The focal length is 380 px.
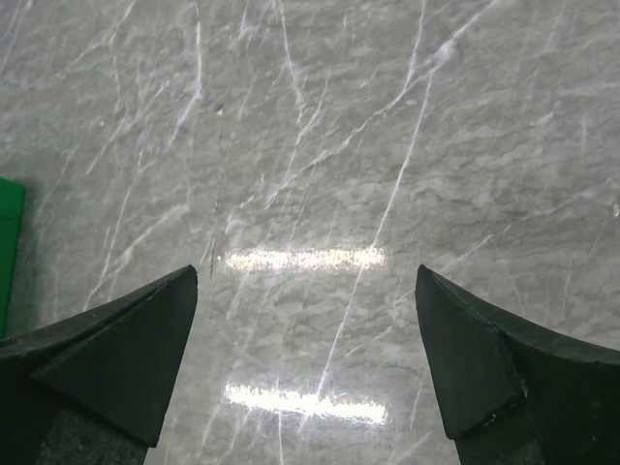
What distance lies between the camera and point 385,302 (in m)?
0.312

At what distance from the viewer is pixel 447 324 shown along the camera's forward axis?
0.111 meters

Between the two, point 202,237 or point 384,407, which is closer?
point 384,407

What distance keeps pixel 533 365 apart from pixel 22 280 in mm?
577

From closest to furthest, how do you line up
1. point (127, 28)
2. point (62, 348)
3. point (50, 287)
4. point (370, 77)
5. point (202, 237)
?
point (62, 348) → point (370, 77) → point (202, 237) → point (50, 287) → point (127, 28)

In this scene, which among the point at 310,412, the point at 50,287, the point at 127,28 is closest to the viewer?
the point at 310,412

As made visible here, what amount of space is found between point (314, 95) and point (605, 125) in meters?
0.241

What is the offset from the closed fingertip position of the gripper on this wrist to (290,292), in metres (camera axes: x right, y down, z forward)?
(-0.019, 0.037, 0.193)

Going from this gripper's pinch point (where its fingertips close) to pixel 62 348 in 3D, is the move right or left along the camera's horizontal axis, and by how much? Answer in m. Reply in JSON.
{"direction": "left", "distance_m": 0.045}

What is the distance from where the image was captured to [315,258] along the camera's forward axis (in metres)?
0.340

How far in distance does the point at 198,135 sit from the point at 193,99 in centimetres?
4.6

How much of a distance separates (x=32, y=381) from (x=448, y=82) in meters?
0.343

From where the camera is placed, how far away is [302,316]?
0.334 m

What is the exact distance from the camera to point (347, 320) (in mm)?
320

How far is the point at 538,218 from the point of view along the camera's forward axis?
283 mm

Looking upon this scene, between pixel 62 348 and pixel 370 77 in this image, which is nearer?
pixel 62 348

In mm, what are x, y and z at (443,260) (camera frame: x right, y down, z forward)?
(99, 23, 302)

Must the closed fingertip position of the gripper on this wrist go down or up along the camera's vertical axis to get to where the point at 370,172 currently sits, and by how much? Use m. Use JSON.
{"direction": "up", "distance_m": 0.069}

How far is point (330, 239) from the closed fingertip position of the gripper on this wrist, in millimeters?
190

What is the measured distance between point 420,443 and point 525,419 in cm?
25.0

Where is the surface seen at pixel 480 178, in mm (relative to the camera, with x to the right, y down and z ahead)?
(130, -41, 303)

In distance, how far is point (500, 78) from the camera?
1.022 ft

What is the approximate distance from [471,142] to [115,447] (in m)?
0.306

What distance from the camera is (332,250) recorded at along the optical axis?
1.101ft

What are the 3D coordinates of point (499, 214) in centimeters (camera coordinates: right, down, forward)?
(14.0, -1.2, 29.3)

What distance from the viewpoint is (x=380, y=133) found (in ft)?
1.115

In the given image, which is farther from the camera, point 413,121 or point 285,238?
point 285,238
